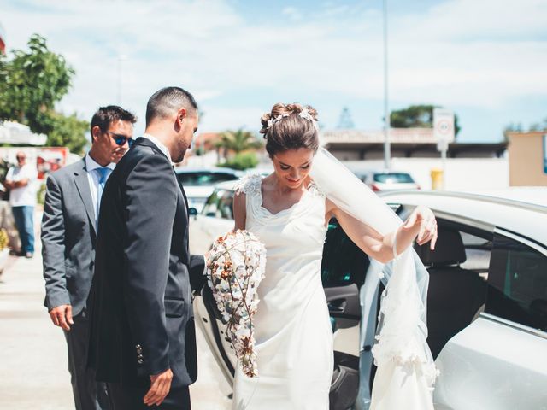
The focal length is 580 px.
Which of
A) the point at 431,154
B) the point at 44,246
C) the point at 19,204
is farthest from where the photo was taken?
the point at 431,154

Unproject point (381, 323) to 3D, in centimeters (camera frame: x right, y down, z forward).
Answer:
(53, 58, 284)

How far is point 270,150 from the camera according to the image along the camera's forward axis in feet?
8.89

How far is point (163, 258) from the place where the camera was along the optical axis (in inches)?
84.4

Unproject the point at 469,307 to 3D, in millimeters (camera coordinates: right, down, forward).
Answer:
(1290, 671, 3811)

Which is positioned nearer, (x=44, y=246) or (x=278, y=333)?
(x=278, y=333)

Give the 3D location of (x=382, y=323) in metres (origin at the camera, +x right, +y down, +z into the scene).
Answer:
(0.53, 0.58, 2.83)

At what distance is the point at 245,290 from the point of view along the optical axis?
246 centimetres

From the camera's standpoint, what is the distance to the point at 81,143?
146 feet

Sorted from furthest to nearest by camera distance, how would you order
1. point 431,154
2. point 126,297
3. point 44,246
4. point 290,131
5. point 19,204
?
point 431,154
point 19,204
point 44,246
point 290,131
point 126,297

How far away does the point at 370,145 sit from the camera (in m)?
38.7

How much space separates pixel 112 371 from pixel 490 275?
165cm

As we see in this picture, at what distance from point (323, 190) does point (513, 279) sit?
36.5 inches

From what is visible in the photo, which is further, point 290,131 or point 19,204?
point 19,204

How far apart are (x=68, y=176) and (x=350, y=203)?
1704 mm

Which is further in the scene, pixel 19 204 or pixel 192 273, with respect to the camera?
pixel 19 204

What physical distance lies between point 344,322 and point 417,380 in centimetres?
67

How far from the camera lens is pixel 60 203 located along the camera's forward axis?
3.34m

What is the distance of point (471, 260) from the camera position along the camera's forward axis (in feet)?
15.8

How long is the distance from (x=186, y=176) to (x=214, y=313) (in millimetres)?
9709

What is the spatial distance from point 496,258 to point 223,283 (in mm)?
1192

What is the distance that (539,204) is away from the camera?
7.97ft

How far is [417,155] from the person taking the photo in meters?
41.1
